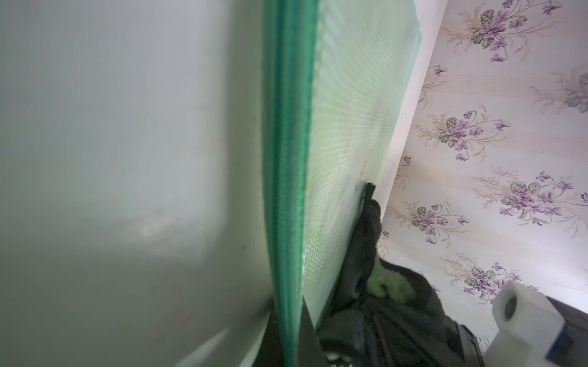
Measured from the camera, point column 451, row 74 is 51.2 cm away.
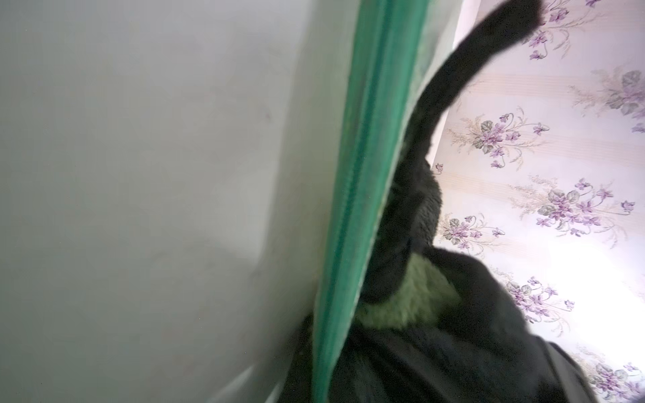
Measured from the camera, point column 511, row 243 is 56.5 cm away.
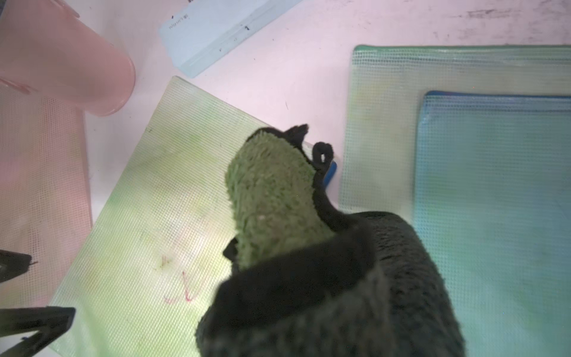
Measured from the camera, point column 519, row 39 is 20.5 cm away.
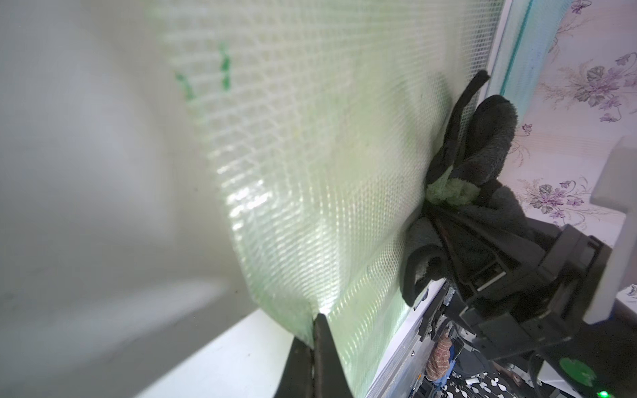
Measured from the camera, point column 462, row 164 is 18.8 cm away.
